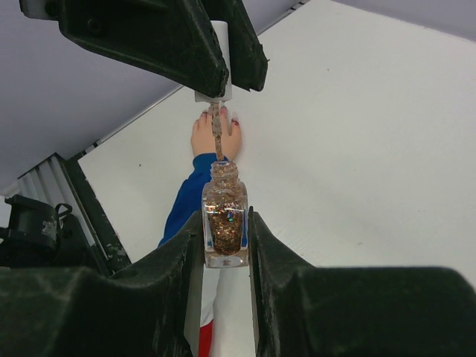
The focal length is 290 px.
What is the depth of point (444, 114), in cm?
45.9
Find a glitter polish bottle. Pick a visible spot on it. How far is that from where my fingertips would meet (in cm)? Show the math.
Where the fingertips would meet: at (227, 218), depth ≈ 14.9 cm
Glitter polish bottle: at (225, 196), depth ≈ 12.5 cm
Ahead = object depth - fingertip depth = 12.5 - 14.9 = -2.4 cm
Right of the fingertips ≈ 0.0 cm
Down from the fingertips ≈ -1.3 cm
Total distance = √(ahead² + right² + down²) = √((-2.4)² + 0.0² + (-1.3)²) = 2.7 cm
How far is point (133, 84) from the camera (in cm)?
64.9
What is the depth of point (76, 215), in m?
0.526
